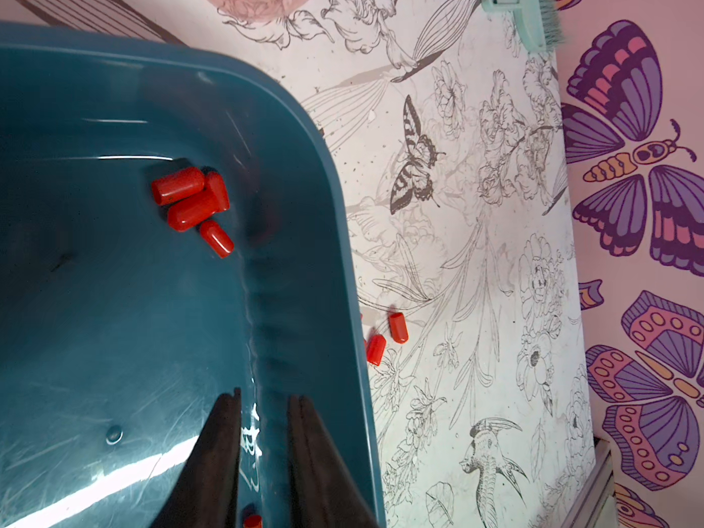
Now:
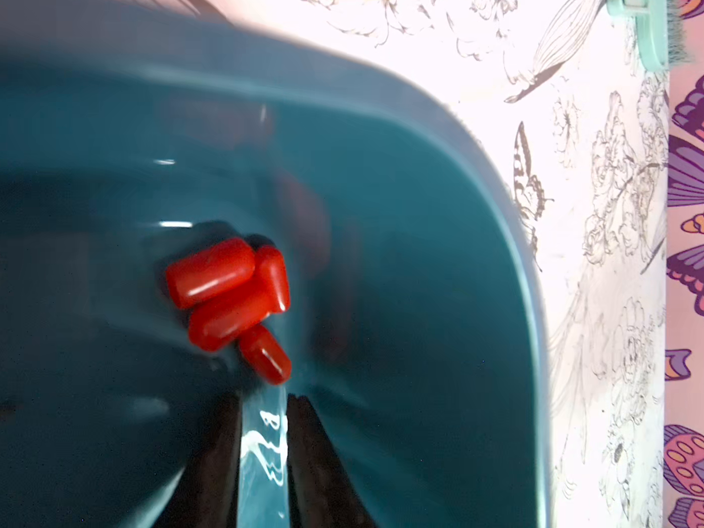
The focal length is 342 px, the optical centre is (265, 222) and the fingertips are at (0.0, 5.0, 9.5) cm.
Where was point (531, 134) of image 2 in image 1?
[418, 104]
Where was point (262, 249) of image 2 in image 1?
[209, 173]
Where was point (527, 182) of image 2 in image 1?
[418, 140]
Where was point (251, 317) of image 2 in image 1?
[203, 212]
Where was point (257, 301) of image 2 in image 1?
[207, 203]
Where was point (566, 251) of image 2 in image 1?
[462, 193]
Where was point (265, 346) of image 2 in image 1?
[215, 231]
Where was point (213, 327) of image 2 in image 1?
[180, 216]
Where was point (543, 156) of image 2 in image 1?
[431, 120]
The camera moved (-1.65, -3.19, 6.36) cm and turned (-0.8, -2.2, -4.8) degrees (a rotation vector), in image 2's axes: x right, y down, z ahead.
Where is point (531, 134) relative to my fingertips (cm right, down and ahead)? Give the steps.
Same point in image 1: (418, 104)
Lens distortion: small
With the camera's turn undone = (418, 104) rotated by (0.8, 2.2, 4.8) degrees = (445, 110)
Parallax in x = 445 − 531 = -86 px
Pixels from centre = 445 − 265 = 180 px
Depth = (focal length × move right − pixels from centre × move ahead) / parallax = (342 × (-1.65) − 180 × 6.36) / (-86) = (-564.3 − 1144.8) / (-86) = -1709.1 / (-86) = 19.9 cm
Right of the camera ≈ 15.6 cm
Down from the camera ≈ -4.8 cm
Offset = (right, down, depth) − fingertips = (15.6, -4.8, 19.9) − (0.0, 5.0, 9.5) = (15.6, -9.8, 10.4) cm
Between the fingers? no
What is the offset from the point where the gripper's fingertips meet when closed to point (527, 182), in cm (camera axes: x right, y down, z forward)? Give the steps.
Same point in image 1: (418, 140)
Lens distortion: small
With the camera's turn undone = (418, 140) rotated by (0.8, 2.2, 4.8) degrees = (441, 147)
Parallax in x = 441 − 527 = -86 px
Pixels from centre = 441 − 265 = 176 px
Depth = (focal length × move right − pixels from centre × move ahead) / parallax = (342 × (-1.65) − 176 × 6.36) / (-86) = (-564.3 − 1119.36) / (-86) = -1683.66 / (-86) = 19.6 cm
Right of the camera ≈ 15.2 cm
Down from the camera ≈ -2.1 cm
Offset = (right, down, depth) − fingertips = (15.2, -2.1, 19.6) − (0.0, 5.0, 9.5) = (15.2, -7.1, 10.1) cm
Between the fingers? no
